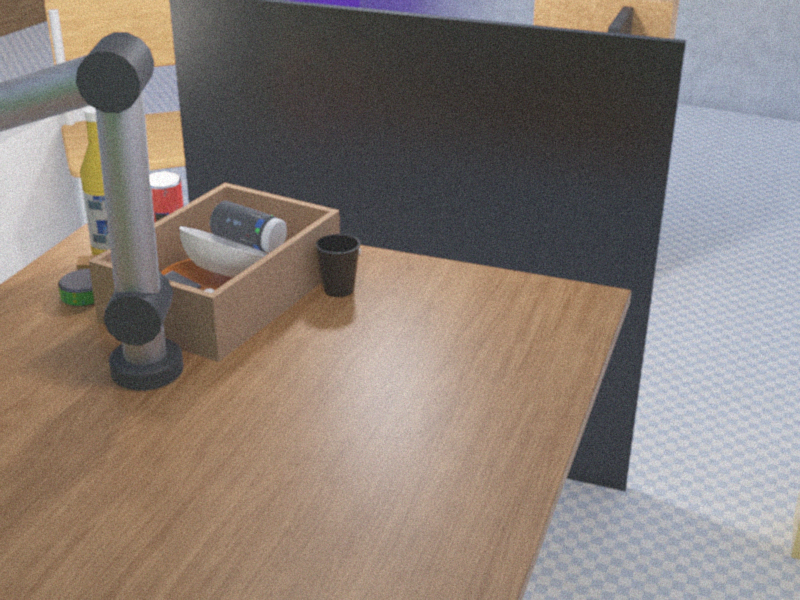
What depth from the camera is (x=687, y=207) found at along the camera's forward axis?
4.057 metres

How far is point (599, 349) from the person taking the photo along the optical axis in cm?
183.9

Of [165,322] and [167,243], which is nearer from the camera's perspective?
[165,322]

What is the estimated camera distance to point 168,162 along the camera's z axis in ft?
10.584

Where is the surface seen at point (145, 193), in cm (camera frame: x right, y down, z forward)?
(-37.0, -15.5, 160.2)

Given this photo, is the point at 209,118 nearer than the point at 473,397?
No

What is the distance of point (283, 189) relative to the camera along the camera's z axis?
2560 millimetres

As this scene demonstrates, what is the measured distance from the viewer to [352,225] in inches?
100.03

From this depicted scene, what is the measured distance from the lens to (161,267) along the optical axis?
200.9cm

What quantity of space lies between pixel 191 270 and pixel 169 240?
68mm

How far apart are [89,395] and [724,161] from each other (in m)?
3.349

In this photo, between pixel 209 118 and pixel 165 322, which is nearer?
pixel 165 322

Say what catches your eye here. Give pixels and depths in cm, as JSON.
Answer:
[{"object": "cup", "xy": [338, 263], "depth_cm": 194.6}, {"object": "jar", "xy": [247, 226], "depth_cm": 194.3}]

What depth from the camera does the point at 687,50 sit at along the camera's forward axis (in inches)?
194.34

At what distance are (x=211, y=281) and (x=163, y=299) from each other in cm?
31.8

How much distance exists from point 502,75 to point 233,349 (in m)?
0.840

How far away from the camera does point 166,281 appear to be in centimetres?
173.5

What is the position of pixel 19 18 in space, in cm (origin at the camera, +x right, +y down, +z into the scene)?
(-208.8, -154.5, 604.2)
